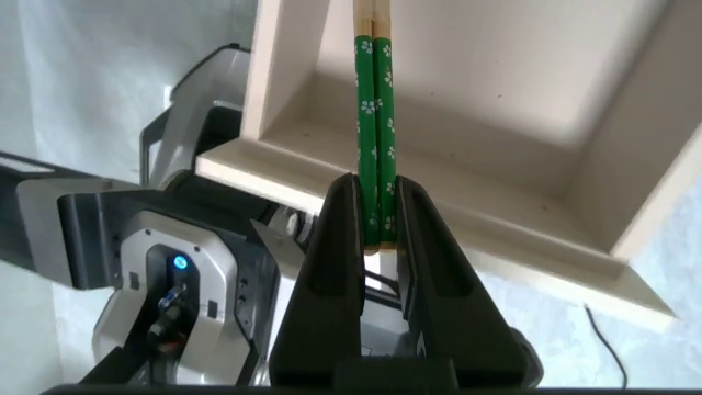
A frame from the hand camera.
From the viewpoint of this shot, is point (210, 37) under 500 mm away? no
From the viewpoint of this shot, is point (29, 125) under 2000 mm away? yes
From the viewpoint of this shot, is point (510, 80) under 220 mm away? no
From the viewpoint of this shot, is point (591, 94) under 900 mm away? yes
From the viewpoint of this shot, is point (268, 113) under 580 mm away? yes
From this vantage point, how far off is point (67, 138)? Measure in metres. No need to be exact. about 1.07 m
